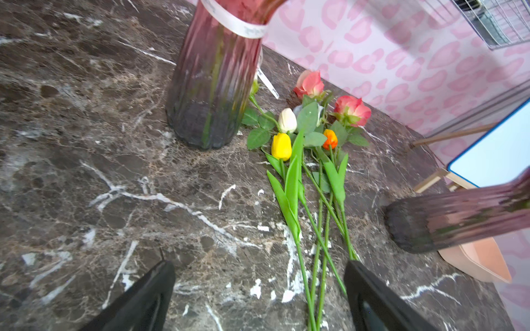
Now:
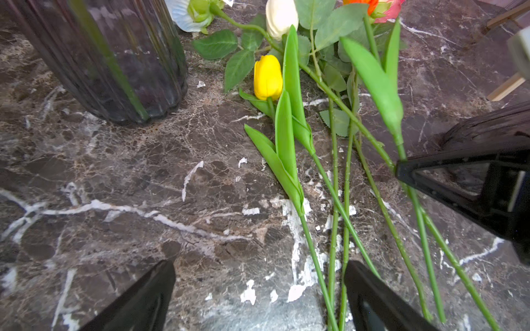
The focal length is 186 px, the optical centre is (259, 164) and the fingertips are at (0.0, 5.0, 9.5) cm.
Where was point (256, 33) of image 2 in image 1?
[270, 121]
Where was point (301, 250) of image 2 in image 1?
[294, 265]
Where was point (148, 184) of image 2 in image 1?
[197, 191]
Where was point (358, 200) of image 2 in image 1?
[332, 238]
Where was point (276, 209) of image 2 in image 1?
[279, 230]
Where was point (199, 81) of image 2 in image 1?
[239, 131]
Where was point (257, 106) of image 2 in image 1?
[271, 161]
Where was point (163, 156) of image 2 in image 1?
[210, 174]
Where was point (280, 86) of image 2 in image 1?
[289, 154]
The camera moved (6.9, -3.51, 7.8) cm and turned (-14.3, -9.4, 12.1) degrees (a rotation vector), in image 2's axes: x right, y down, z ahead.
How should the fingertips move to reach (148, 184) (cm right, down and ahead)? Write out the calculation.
In image 1: (197, 191)
Lens distortion: small
Corrected for the turn = (197, 191) rotated by (14.3, 9.4, -12.1) degrees = (232, 153)
Parallax in x = 232 - 148 = 84 px
Pixels from centre = 232 - 259 = -27 px
Depth = (focal length · move right - pixels from centre · move ahead) / parallax = (186 · 6.9 - (-27) · 7.8) / 84 = (1283.4 - (-210.6)) / 84 = 1494 / 84 = 17.8 cm
Right of the camera = (x - centre x) · depth / focal length = (148 - 259) · 17.8 / 186 = -10.6 cm
Down from the camera = (y - centre y) · depth / focal length = (184 - 164) · 17.8 / 186 = 1.9 cm
Offset = (right, down, depth) - fingertips = (-10.6, 1.9, 17.8) - (0.0, 5.0, 9.5) = (-10.6, -3.1, 8.3) cm
Would the fingertips close on that exact spot? no
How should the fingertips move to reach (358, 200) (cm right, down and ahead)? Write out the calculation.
In image 1: (332, 238)
Lens distortion: small, but non-square pixels can throw off triangulation
Estimated depth ≈ 22.3 cm
Right of the camera ≈ 11.9 cm
Down from the camera ≈ 4.0 cm
Offset = (right, down, depth) - fingertips = (11.9, 4.0, 22.3) - (0.0, 5.0, 9.5) = (11.9, -1.0, 12.8) cm
Would the fingertips close on that exact spot? no
